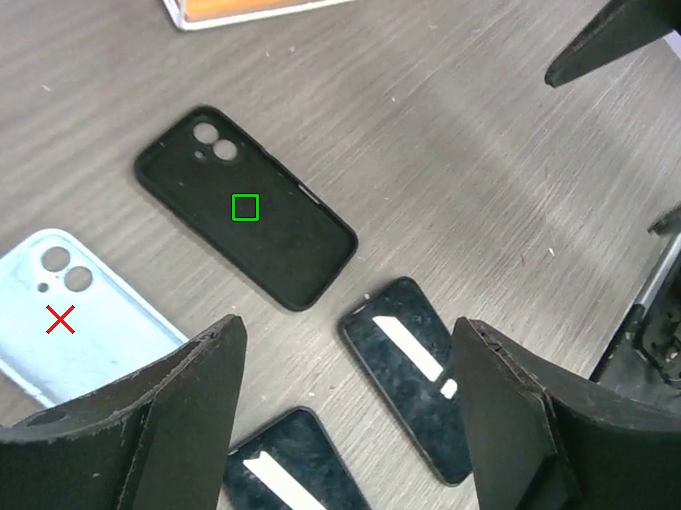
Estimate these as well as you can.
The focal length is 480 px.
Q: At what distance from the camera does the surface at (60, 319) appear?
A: 27.9 cm.
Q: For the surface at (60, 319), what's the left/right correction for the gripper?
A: Left: 17.5 cm.
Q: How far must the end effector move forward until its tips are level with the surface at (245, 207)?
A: 16.6 cm.
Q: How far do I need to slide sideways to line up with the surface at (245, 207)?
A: Left: 8.0 cm.
